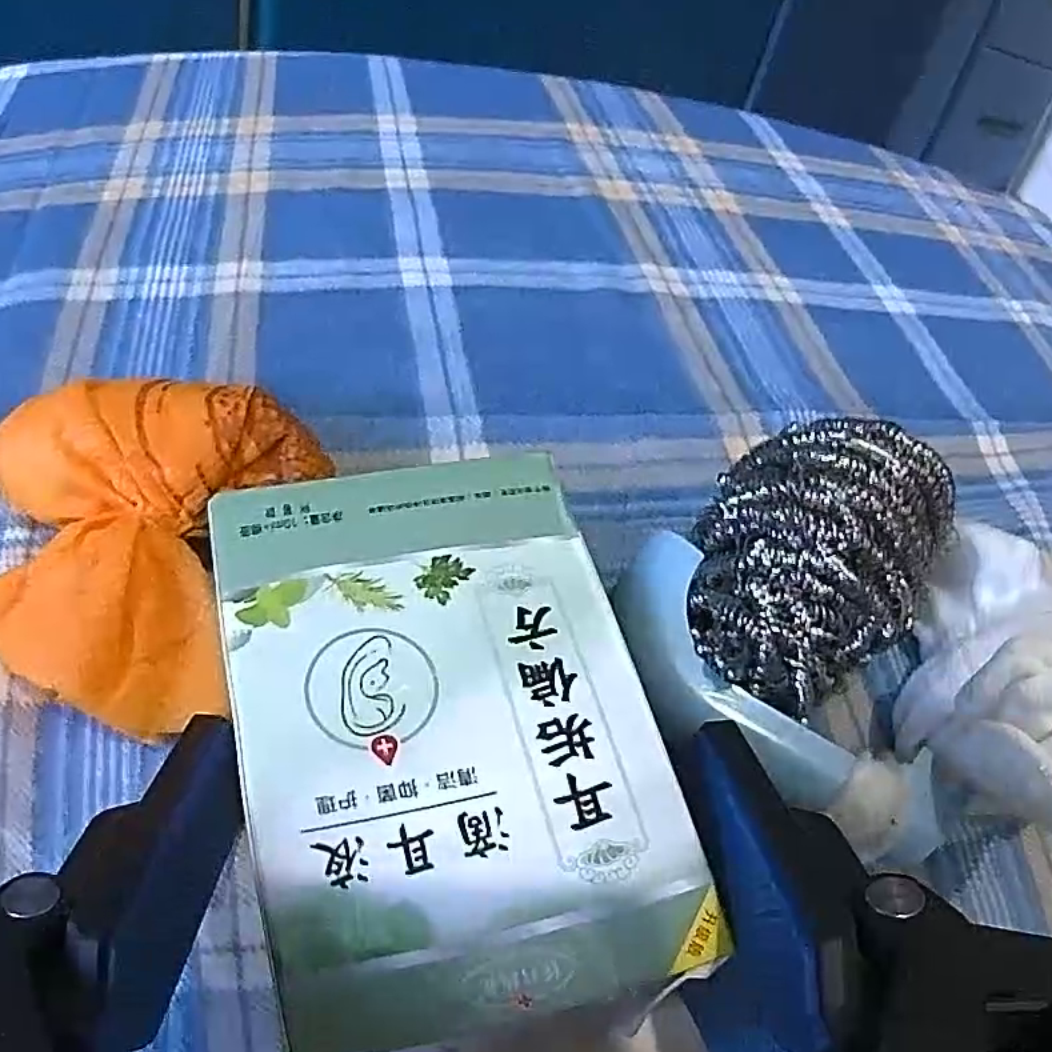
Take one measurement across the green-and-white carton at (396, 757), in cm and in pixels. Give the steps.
Physical span ≈ 5.5 cm
Endpoints: (241, 783), (649, 715)
Span in the image = √((649 - 241)² + (783 - 715)²) = 414 px
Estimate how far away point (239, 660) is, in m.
0.109
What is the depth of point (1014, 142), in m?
0.942
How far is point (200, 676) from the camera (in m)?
0.118
